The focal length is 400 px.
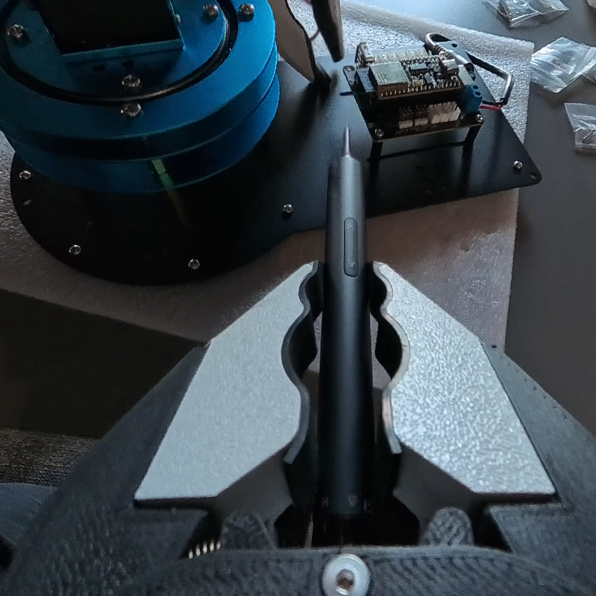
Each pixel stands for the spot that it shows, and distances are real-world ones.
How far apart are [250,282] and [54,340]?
9.2cm

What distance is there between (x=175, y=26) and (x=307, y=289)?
4.57 inches

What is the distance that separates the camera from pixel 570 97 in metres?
0.269

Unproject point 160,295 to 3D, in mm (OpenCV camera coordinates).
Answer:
(-65, -1, 209)

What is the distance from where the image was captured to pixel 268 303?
0.112 metres

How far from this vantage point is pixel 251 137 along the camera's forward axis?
0.180 meters

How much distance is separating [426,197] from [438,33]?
0.160 m

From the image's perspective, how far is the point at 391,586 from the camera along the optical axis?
0.048 metres

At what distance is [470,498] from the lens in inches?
2.36

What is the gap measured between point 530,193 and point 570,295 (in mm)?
70

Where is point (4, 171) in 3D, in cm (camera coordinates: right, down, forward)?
(-15.3, -6.7, 24.1)

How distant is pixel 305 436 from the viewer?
7.4 centimetres

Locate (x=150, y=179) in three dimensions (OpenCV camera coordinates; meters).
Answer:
(-0.056, -0.047, 0.170)

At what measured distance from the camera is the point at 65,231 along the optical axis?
216 mm

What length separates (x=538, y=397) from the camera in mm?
75

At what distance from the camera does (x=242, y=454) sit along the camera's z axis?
0.236 ft
